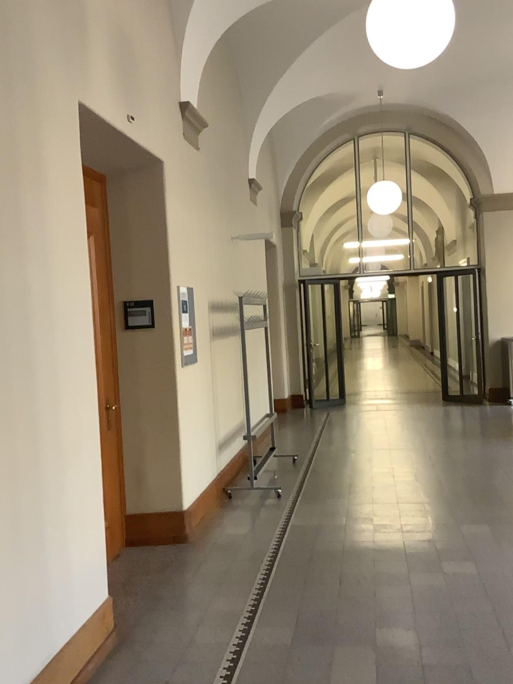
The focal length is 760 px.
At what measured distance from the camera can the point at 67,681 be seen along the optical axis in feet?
10.4

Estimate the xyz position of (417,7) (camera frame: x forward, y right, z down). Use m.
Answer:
(4.07, 0.86, -1.79)

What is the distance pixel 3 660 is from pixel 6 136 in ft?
6.39

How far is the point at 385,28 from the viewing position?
13.6 feet

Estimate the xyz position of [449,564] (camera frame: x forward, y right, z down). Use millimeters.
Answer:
(4543, 1146, 1321)

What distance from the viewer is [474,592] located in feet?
13.5

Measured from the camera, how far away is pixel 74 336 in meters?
3.49

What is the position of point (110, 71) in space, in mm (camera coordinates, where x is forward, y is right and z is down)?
(4277, -826, -1527)

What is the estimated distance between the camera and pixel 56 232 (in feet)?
11.0

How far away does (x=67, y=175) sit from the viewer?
3.51m

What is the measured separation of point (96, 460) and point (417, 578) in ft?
6.42

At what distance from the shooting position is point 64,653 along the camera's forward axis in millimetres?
3196

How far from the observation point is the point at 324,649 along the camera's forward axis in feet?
11.6

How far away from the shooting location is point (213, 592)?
4336mm
